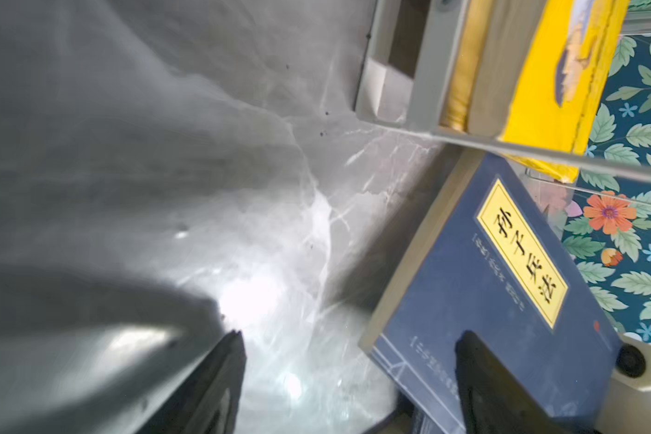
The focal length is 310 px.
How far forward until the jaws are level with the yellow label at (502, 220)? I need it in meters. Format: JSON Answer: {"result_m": 0.071}
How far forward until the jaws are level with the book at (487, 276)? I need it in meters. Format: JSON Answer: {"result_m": 0.053}
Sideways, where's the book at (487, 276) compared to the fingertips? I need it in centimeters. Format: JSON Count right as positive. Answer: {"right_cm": 6.5}
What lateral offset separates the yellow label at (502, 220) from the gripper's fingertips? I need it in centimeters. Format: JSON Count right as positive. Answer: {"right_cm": 7.6}
